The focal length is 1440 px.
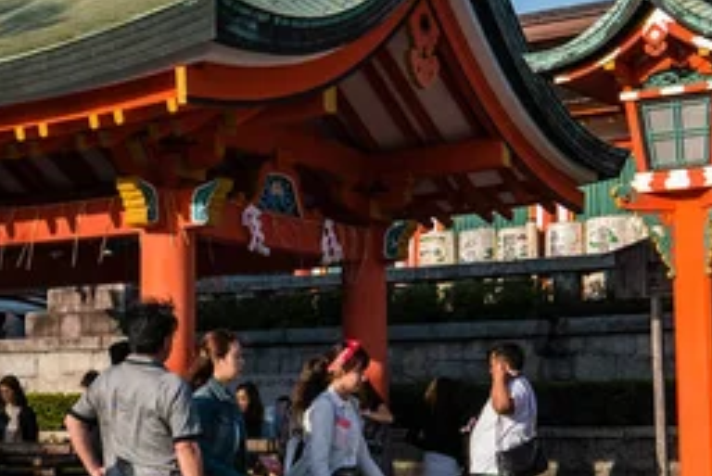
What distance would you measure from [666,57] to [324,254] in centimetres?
380

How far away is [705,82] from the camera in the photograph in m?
10.1

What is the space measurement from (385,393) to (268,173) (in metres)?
2.74

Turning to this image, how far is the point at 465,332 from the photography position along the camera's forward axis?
651 inches

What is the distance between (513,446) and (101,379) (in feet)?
12.5

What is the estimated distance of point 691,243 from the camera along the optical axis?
33.4ft

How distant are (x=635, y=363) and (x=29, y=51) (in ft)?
26.1

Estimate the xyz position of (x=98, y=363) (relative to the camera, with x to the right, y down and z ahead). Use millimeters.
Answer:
(-3478, 1692, 19193)

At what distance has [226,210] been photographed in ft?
36.4

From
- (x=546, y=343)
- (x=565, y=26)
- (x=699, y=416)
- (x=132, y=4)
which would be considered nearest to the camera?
(x=699, y=416)

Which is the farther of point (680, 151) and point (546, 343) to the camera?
point (546, 343)

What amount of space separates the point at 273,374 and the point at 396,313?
1744mm

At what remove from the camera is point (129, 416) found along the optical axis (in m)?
6.85

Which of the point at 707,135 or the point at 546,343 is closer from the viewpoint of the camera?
the point at 707,135

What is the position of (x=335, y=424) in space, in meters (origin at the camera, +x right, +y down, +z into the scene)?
(-0.12, 1.02, 7.89)

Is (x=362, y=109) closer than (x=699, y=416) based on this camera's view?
No

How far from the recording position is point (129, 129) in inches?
406

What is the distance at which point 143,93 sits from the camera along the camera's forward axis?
979cm

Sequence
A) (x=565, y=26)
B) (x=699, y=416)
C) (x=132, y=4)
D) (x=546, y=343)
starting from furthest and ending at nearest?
1. (x=565, y=26)
2. (x=546, y=343)
3. (x=132, y=4)
4. (x=699, y=416)

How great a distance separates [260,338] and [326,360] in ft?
28.5

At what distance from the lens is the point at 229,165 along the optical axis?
11.8m

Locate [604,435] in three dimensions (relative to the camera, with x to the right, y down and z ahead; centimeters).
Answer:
(240, 192, 1427)

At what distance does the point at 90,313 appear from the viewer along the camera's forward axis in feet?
63.0
